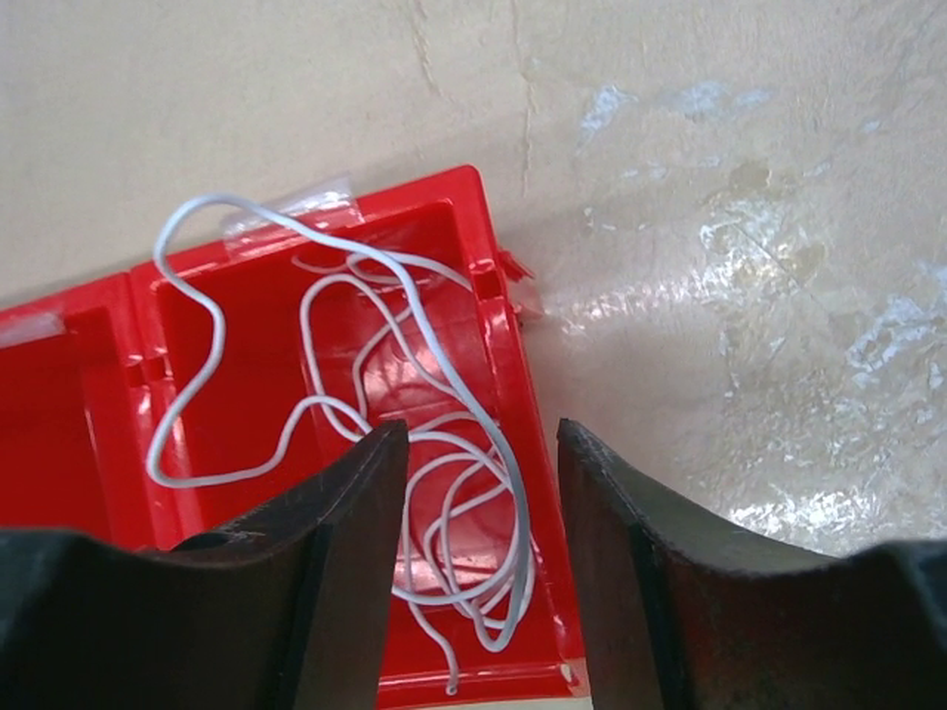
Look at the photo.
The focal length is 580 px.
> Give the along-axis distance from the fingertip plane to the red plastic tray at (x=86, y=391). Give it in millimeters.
89 millimetres
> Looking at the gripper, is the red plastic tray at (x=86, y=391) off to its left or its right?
left
